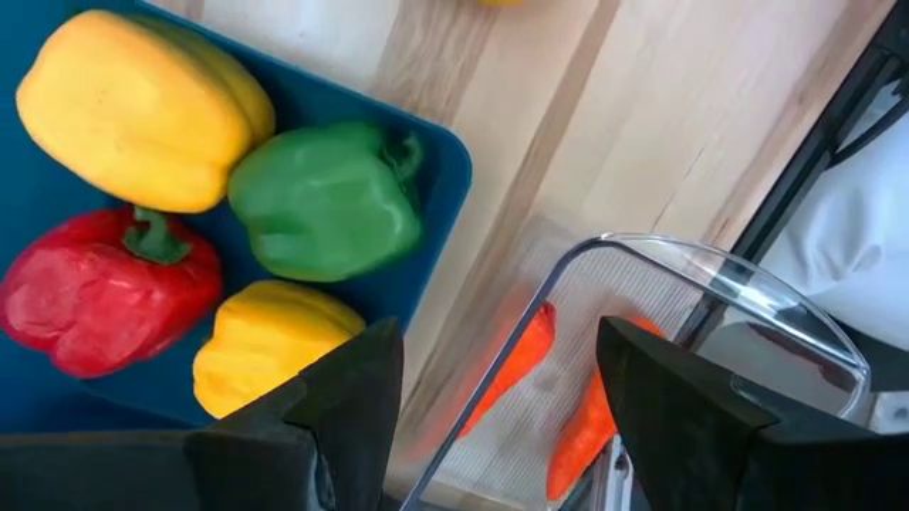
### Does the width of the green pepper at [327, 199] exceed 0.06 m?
yes

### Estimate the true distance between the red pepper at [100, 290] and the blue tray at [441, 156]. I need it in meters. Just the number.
0.164

